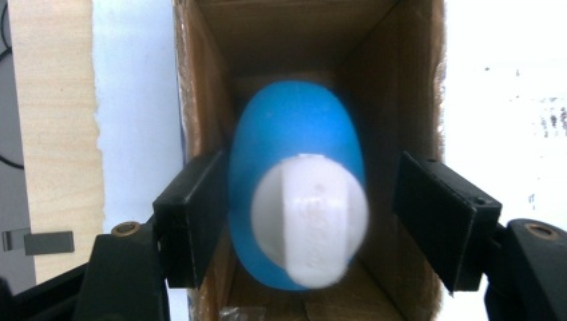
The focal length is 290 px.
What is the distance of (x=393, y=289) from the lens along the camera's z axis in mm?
143

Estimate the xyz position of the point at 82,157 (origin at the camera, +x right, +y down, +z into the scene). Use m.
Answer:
(-0.196, -0.004, 0.280)

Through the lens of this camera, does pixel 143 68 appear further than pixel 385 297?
Yes

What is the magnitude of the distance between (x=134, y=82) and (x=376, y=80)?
22.2 cm

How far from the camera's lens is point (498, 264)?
0.219 feet

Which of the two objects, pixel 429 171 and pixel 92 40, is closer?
pixel 429 171

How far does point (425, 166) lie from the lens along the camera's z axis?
0.086 metres

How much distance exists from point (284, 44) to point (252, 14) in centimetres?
4.9

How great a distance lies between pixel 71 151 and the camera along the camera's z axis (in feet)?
0.918

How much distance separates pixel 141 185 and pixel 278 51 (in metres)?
0.183

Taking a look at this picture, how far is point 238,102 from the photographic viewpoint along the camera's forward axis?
0.259m

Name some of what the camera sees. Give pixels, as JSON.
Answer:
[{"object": "blue bottle", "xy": [294, 126]}]

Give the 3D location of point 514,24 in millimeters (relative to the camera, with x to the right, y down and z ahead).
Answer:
(224, -132, 280)

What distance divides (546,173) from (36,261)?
1.680 ft

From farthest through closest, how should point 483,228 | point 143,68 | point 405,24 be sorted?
point 143,68 > point 405,24 > point 483,228

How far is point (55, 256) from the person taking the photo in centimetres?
28.3

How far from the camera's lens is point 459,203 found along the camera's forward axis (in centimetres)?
7.2

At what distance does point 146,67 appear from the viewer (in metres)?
0.269
